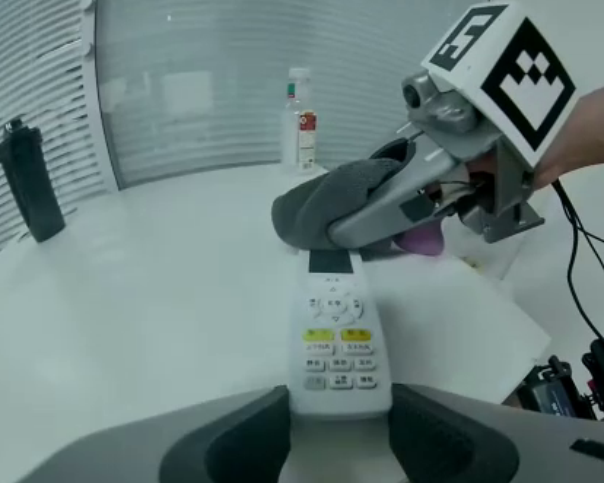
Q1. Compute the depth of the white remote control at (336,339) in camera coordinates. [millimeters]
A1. roughly 100 millimeters

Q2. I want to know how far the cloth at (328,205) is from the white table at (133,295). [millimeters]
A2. roughly 184 millimeters

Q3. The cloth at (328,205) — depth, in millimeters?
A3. roughly 162 millimeters

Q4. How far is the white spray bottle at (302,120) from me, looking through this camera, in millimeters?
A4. roughly 449 millimeters

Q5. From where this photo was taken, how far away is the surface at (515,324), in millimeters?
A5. roughly 136 millimeters

